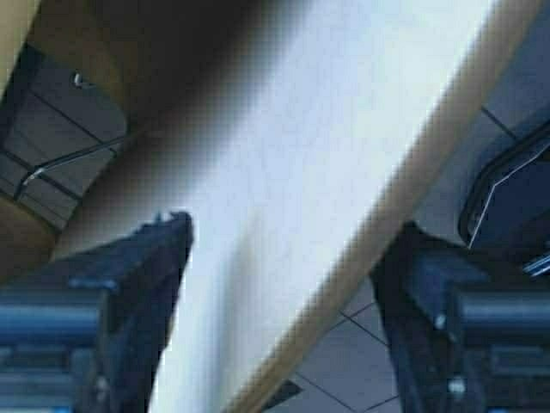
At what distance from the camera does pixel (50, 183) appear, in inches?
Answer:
45.7 in
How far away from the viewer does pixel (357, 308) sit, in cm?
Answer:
128.0 cm
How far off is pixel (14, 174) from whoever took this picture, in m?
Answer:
1.153 m
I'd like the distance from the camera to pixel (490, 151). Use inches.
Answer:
39.3 in
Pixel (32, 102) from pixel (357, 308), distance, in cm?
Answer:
80.1 cm
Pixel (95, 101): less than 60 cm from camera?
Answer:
no
